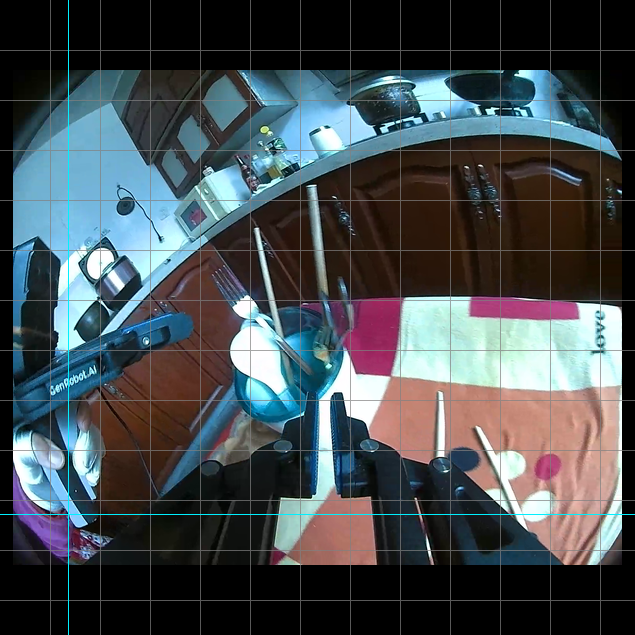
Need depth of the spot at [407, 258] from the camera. Roughly 66.4 cm from the viewpoint.
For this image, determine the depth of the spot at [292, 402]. 25.3 cm, roughly.
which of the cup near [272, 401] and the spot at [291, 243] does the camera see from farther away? The spot at [291, 243] is further away.
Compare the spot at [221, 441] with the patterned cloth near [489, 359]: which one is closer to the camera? The patterned cloth near [489, 359] is nearer the lens.
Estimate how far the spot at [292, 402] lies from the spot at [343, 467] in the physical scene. It comes to 18.6 cm.
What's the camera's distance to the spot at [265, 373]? Maybe 25.1 cm.
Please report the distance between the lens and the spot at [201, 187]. 101.0 cm.
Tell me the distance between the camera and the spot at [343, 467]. It's about 7.3 cm away.
